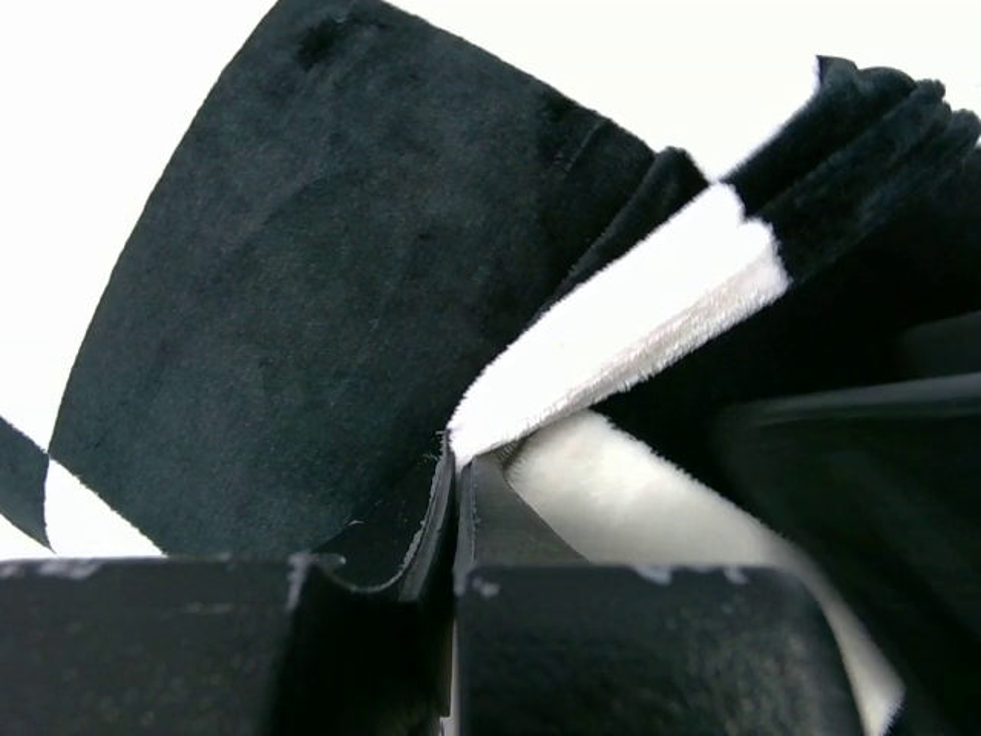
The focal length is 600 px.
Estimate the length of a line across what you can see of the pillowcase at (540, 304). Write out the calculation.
Actual size ≈ 23.6 cm
Opposite edges: (113, 268), (890, 335)
Size in pixels = √((890 − 113)² + (335 − 268)²) = 780 px
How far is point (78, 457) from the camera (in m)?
0.172
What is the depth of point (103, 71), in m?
0.186
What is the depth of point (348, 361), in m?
0.170
